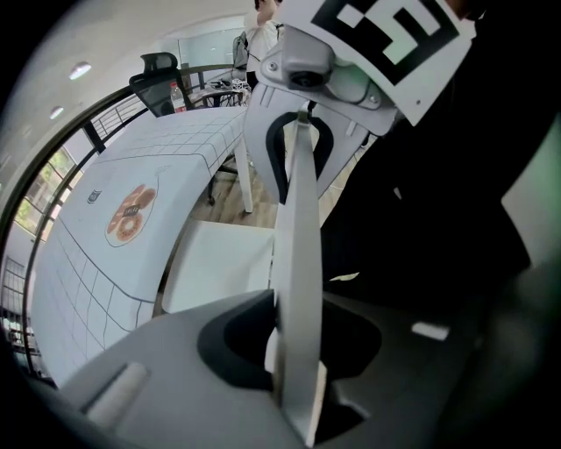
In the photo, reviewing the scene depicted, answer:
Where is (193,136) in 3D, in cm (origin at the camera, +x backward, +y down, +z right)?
(-29.3, -25.3, -25.7)

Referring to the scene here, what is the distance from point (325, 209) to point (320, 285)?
112.9 cm

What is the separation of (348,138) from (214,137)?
355 mm

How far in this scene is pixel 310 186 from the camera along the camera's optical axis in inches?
4.35

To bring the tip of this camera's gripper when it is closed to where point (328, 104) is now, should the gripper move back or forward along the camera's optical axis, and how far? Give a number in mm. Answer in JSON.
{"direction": "back", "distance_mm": 38}

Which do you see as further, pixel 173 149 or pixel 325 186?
pixel 173 149

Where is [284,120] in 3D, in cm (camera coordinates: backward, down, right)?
(-8.3, -7.8, 0.1)

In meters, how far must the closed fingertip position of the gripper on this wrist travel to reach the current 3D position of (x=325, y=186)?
0.10

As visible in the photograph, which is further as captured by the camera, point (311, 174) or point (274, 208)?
point (274, 208)

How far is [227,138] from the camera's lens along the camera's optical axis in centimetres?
33.6

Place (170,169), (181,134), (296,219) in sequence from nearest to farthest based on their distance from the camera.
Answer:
(296,219) < (170,169) < (181,134)

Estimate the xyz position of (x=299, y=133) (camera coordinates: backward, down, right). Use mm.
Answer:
(-134, -105, 19)

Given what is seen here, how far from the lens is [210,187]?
102.1 cm

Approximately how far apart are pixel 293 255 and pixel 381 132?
4.56 inches

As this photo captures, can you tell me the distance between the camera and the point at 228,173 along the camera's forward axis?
1241 millimetres

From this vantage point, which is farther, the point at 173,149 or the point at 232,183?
the point at 232,183

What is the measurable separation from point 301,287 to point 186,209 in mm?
262

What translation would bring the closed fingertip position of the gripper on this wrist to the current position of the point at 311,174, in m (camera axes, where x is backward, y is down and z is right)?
(-0.005, -0.100, 0.018)

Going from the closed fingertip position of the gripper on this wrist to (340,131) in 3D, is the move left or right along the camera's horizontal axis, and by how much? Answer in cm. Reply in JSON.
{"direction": "right", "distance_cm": 3.6}

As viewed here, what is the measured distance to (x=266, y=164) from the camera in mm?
111

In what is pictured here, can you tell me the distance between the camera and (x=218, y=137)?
11.77 inches

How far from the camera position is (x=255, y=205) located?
1.08 m

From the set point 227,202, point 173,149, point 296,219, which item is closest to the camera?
point 296,219

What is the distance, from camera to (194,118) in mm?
367

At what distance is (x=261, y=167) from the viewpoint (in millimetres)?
114

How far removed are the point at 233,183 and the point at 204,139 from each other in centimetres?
94.4
